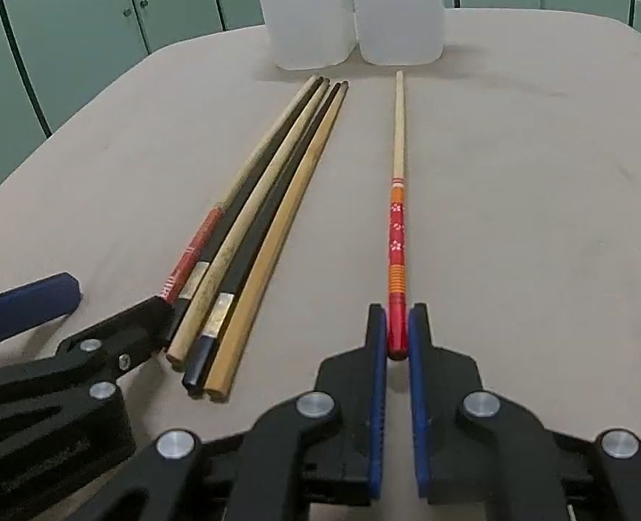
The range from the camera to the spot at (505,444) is 0.07 metres.
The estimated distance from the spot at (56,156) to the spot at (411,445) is 0.36 metres.
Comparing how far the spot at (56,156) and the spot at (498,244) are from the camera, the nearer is the spot at (498,244).
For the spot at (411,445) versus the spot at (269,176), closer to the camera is the spot at (411,445).
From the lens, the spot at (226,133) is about 0.28 metres away.
